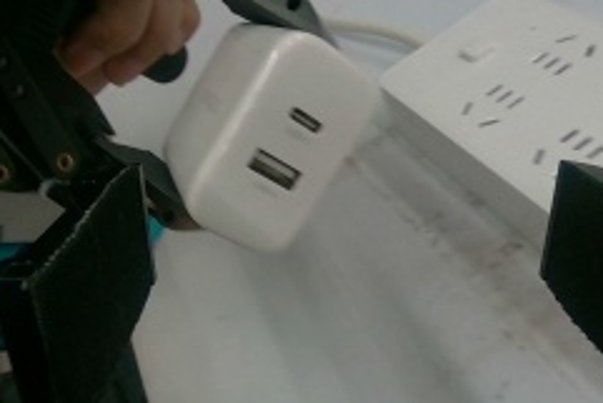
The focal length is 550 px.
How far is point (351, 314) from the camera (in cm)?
22.9
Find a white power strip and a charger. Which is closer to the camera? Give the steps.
White power strip: pixel (536, 88), depth ~ 22.5 cm
Charger: pixel (281, 106), depth ~ 13.2 cm
Comparison: 13.2 < 22.5
Answer: charger
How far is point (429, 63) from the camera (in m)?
0.262
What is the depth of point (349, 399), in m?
0.206
